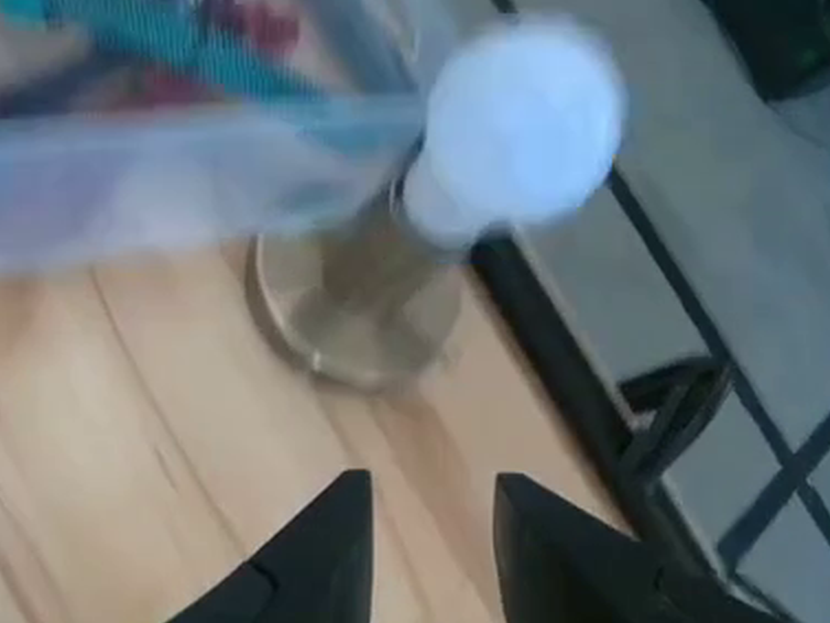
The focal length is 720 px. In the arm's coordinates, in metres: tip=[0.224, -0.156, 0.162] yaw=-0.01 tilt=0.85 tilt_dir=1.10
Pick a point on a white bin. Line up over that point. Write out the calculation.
White bin: pixel (45, 190)
Going straight down, the gripper lands at: (176, 590)
Error right in the picture: about -0.065 m
Error up in the picture: about 0.102 m
Picture right, in the arm's axes = (cos(yaw), sin(yaw)) = (cos(-0.01), sin(-0.01)) = (1.000, -0.010)
Picture up, in the arm's axes = (-sin(yaw), cos(yaw)) = (0.010, 1.000)
Move = error right * picture right + error up * picture up = -0.065 * (1.000, -0.010) + 0.102 * (0.010, 1.000) = (-0.064, 0.103) m
Goal = tip + move = (0.224, -0.156) + (-0.064, 0.103) = (0.160, -0.053) m
Distance to move = sqrt((-0.064)^2 + 0.103^2) = 0.121 m
Lined up to begin with (within 0.02 m)? 0.121 >= 0.02, so no
